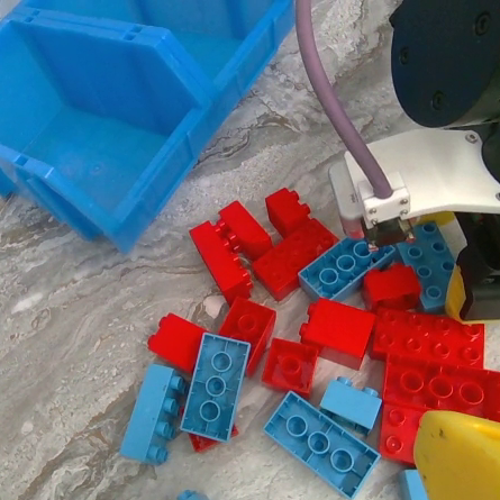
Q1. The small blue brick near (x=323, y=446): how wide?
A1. approx. 3.2 centimetres

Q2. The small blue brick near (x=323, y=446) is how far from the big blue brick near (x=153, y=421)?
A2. approx. 11.0 centimetres

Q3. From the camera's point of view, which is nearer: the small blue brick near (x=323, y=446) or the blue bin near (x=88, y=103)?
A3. the small blue brick

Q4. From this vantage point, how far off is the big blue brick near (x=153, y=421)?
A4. approx. 29.4 centimetres

